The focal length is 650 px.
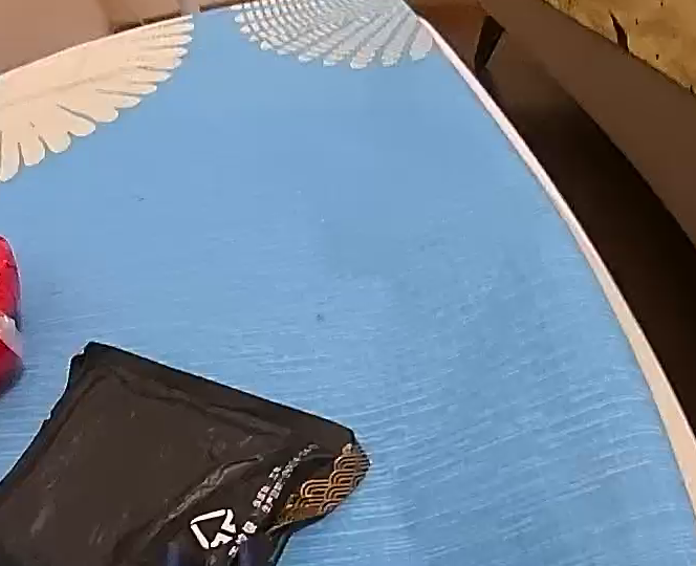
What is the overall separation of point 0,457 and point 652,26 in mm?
570

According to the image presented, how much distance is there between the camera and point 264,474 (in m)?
0.129

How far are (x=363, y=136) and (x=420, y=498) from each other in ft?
0.484

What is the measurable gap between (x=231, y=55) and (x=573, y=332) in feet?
0.816

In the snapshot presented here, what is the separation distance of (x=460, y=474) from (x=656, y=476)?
0.140 ft

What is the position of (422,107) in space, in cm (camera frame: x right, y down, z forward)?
(3.1, -6.9, 24.5)

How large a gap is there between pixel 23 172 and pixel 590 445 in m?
0.262

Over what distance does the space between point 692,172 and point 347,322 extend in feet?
1.450

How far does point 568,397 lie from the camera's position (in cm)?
13.7

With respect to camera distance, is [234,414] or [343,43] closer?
[234,414]

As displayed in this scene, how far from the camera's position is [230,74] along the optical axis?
0.307 metres

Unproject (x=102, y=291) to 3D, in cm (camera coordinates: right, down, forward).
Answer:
(-7.7, 0.2, 19.4)

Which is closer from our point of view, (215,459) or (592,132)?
(215,459)

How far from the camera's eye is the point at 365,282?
7.11 inches

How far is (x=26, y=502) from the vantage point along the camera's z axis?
0.433ft

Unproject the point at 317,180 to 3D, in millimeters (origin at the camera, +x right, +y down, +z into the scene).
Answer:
(-10, -35, 222)

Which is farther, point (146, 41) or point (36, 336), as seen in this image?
point (146, 41)

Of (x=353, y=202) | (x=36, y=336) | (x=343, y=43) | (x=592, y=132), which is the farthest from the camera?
(x=592, y=132)

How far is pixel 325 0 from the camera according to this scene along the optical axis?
36.5 centimetres

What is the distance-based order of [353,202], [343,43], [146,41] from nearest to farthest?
[353,202]
[343,43]
[146,41]

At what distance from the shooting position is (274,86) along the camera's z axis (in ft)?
0.945

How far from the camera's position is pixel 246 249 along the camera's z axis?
0.200 metres

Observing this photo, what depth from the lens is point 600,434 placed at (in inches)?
5.04
